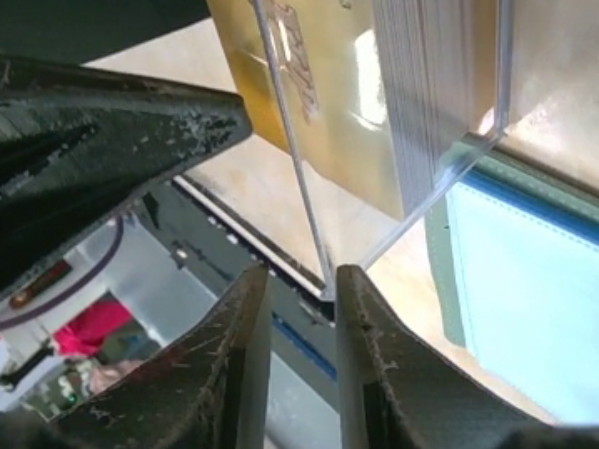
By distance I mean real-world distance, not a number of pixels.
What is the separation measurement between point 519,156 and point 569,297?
0.040 m

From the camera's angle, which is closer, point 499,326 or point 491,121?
point 491,121

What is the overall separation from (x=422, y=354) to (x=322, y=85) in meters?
0.059

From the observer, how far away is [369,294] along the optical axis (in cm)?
12.5

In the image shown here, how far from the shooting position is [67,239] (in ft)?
0.537

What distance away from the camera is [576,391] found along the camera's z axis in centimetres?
21.5

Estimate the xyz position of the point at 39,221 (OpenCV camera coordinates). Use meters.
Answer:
(-0.058, -0.001, 0.165)

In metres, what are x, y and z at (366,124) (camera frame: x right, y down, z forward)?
(0.014, -0.020, 0.145)

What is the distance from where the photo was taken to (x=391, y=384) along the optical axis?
3.40 inches

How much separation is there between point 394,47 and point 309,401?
42.3 cm

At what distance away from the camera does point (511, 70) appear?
6.36 inches

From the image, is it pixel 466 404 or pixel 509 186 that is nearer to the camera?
pixel 466 404

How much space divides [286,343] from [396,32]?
0.356m

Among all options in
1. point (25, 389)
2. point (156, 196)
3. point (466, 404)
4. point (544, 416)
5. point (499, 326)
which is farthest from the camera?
point (25, 389)

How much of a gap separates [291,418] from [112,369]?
9.874 ft

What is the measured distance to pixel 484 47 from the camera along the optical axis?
0.153 metres

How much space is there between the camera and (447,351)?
29.5 cm

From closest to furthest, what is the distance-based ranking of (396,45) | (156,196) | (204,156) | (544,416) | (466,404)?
1. (466,404)
2. (396,45)
3. (204,156)
4. (544,416)
5. (156,196)

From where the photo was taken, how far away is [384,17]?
12.9 centimetres

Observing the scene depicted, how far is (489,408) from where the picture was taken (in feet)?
0.258

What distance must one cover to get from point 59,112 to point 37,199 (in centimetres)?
2.7

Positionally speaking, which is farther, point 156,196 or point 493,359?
point 156,196

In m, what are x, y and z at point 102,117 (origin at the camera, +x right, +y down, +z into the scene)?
(-0.040, -0.022, 0.147)
